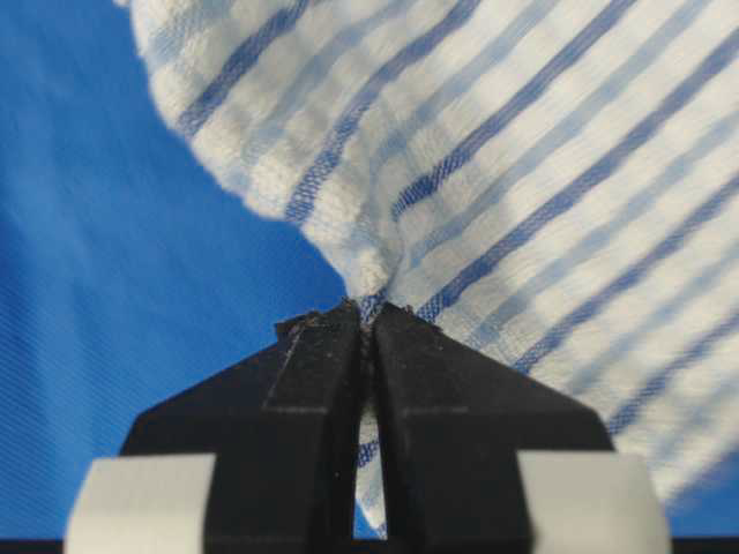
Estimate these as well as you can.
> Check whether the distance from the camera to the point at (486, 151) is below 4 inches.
no
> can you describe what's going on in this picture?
a black gripper with two fingers is pinching a white cloth with blue stripes above a blue fabric-like surface.
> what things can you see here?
a striped white and blue cloth, a blue fabric-like surface and a black gripper with whitish parts.
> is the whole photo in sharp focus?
no, the fabric around the gripper tips is fairly sharp but parts toward the edges are blurry.
